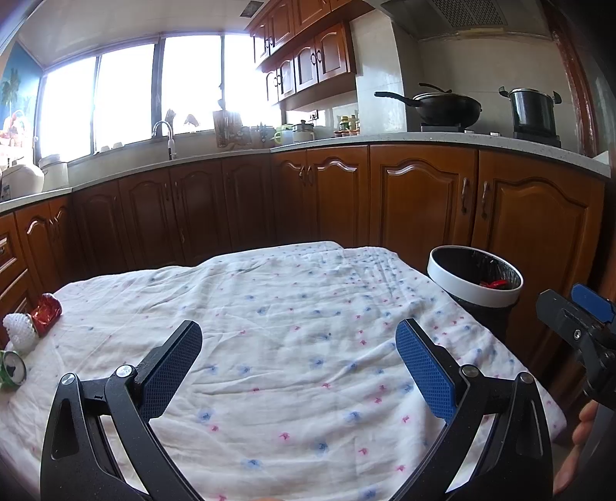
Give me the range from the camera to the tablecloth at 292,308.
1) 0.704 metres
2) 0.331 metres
2) 0.331 metres
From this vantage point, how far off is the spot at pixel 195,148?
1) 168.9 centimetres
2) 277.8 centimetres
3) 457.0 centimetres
1) 168.9 centimetres
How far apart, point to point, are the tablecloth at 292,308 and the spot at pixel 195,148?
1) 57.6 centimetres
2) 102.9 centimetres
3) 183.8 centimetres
3) 183.8 centimetres
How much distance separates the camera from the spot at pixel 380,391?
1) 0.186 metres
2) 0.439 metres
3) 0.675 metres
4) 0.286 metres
1) 0.186 metres
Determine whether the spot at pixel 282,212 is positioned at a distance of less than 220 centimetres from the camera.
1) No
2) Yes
2) Yes
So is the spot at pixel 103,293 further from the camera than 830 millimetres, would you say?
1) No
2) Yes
1) No
